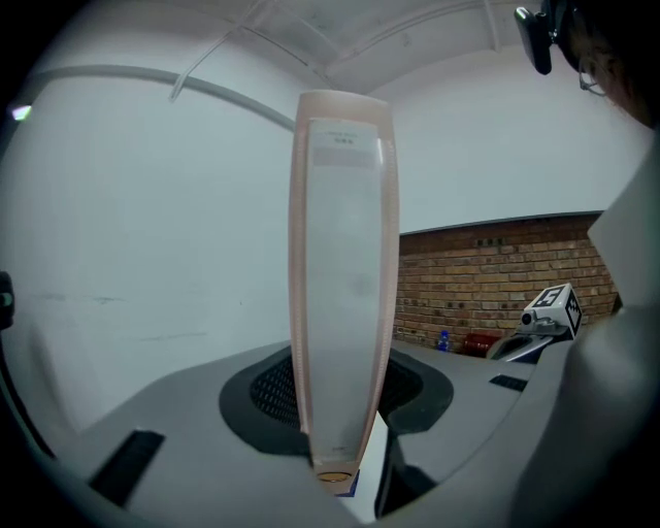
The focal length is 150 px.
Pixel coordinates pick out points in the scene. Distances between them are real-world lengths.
How far does the spot at (261,283) sit from the spot at (430,175)?
=> 117.3cm
I'm trying to tell which is farther from the camera, the spot at (215,159) or the spot at (430,175).
=> The spot at (430,175)
Work out how far the spot at (396,132) is from the camera's viewpoint.
=> 94.6cm
Taking the spot at (195,329) as the closer one, how much farther is the spot at (261,283)?
=> 21.7cm
Depth of the spot at (426,232) from the viewer?
=> 98.1cm
What depth does the camera see the spot at (425,130) at?
=> 79.4cm
